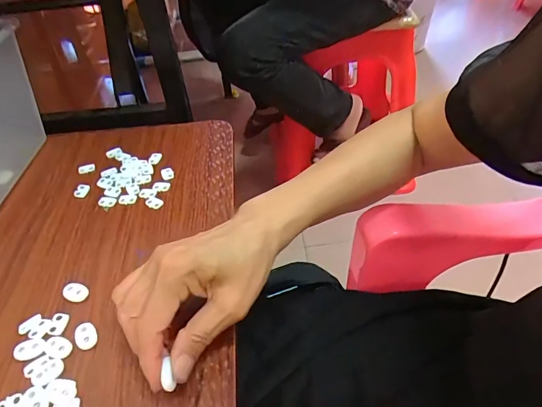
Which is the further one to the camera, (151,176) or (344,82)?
(344,82)

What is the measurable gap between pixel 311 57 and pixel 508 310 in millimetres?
601

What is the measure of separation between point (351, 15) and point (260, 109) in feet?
1.468

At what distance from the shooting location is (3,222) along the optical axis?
16.61 inches

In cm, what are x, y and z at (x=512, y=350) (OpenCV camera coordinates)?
(23.1, 14.1, 38.6)

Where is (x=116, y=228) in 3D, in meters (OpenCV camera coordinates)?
(-0.158, 0.026, 0.413)

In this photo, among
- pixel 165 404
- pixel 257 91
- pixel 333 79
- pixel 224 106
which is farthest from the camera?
pixel 224 106

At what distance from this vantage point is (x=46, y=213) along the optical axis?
16.73 inches

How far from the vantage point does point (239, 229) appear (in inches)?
11.94

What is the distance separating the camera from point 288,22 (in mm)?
752

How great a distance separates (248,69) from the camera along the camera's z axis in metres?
0.752

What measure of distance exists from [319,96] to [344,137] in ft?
0.521

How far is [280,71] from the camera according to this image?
770 millimetres

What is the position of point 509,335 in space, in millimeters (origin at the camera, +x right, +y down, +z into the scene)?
(233, 129, 394)

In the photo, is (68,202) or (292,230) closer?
(292,230)

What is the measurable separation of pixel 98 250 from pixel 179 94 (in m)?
0.475

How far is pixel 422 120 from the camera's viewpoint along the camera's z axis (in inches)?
15.28

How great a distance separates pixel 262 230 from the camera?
11.95 inches

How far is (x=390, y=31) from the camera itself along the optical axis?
36.16 inches

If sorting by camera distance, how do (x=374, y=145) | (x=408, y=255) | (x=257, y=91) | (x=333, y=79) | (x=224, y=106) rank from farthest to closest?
(x=224, y=106), (x=333, y=79), (x=257, y=91), (x=408, y=255), (x=374, y=145)

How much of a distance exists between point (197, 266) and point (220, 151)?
24.4cm

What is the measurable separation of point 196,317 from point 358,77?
1229 mm

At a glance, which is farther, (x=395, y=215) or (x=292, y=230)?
(x=395, y=215)
